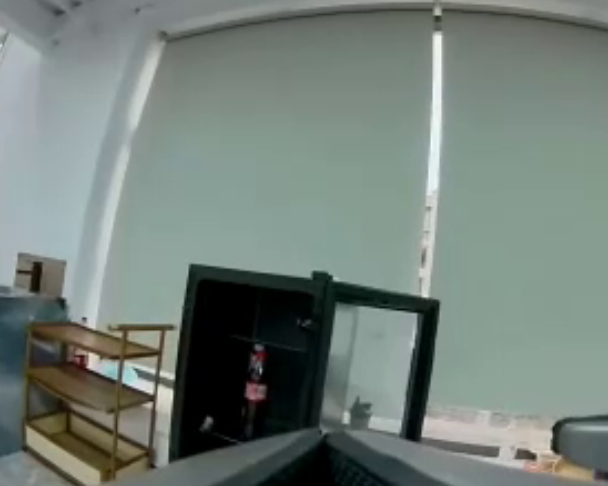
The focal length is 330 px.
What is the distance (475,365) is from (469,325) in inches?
6.70

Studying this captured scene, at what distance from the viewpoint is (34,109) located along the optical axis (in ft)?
7.064

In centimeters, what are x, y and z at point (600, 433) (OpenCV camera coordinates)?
(15.2, 9.6, 12.1)

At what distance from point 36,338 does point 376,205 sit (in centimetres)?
180.8

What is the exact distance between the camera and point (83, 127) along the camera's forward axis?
6.194 ft

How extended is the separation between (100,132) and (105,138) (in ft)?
0.190

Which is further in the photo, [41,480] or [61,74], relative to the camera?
[61,74]

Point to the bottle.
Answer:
[258, 382]

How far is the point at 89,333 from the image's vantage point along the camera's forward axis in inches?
56.94

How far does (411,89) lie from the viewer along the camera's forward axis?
5.050 ft

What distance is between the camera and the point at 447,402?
123.3 centimetres

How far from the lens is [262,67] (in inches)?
71.31

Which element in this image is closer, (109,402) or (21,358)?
(109,402)

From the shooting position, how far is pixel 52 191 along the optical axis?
187.0 cm

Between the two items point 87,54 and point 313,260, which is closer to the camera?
point 313,260

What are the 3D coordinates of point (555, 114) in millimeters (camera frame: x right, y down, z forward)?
(1165, -627, 1308)

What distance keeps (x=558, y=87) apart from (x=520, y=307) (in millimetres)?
1087

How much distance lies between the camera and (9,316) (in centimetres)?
130.6
